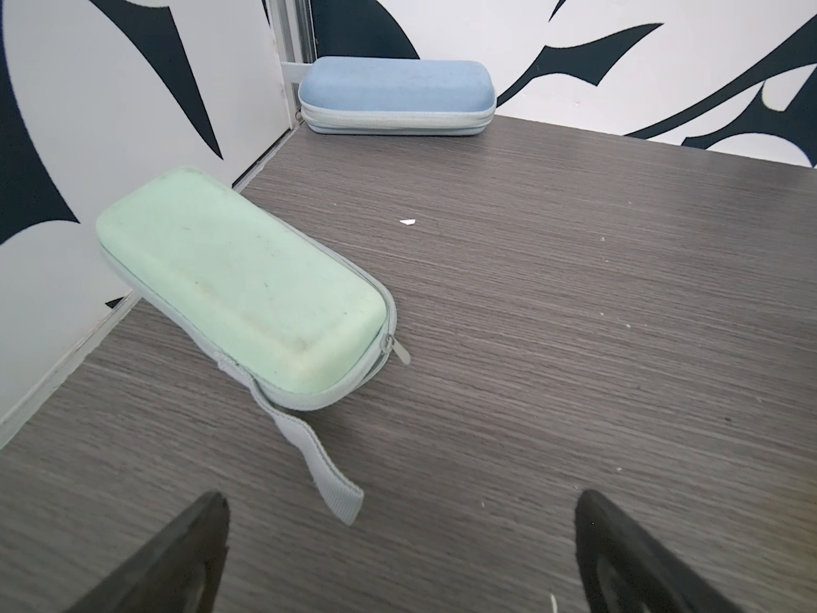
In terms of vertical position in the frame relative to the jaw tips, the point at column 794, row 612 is further down.
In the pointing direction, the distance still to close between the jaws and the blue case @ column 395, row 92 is 30.0 cm.
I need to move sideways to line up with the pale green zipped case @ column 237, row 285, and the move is 7.0 cm to the left.
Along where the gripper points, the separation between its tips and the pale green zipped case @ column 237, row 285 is 9.4 cm.
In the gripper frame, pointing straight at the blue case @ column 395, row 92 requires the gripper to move up.
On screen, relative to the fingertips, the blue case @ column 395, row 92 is higher.
